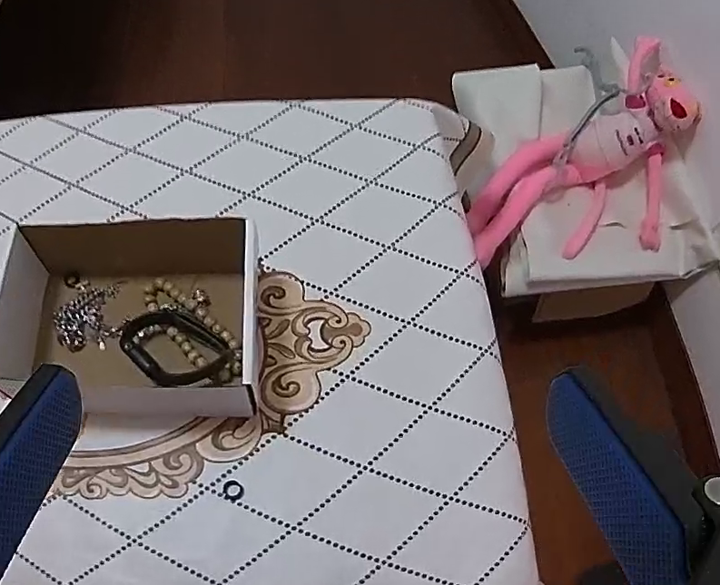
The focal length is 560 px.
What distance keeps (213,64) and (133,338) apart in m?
0.96

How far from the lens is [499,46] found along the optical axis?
1287mm

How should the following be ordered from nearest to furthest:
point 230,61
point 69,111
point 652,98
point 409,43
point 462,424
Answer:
point 462,424 → point 652,98 → point 69,111 → point 230,61 → point 409,43

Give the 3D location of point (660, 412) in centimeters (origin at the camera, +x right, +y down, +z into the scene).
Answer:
(52.0, 22.2, 86.0)

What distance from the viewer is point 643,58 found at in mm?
743

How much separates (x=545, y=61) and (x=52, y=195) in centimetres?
110.4

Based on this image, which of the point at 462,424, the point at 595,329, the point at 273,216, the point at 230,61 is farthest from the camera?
the point at 230,61

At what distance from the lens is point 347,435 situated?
14.79 inches

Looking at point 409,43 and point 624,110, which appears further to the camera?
point 409,43

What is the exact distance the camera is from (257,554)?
1.090ft

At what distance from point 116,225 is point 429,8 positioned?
1.26 metres

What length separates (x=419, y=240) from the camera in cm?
45.4

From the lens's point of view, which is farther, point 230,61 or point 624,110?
point 230,61

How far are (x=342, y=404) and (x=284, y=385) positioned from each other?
0.139 ft

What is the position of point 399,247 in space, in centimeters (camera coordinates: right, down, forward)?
(3.1, -3.6, 44.9)

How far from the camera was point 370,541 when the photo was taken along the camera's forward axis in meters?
0.34

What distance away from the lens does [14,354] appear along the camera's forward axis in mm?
336

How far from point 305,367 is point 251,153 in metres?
0.20

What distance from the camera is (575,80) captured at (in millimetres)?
877

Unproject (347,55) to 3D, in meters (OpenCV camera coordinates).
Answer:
(-0.024, -0.543, 1.211)

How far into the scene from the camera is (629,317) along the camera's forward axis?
3.078ft

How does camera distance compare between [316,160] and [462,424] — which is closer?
[462,424]

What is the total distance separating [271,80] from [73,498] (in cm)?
102.4
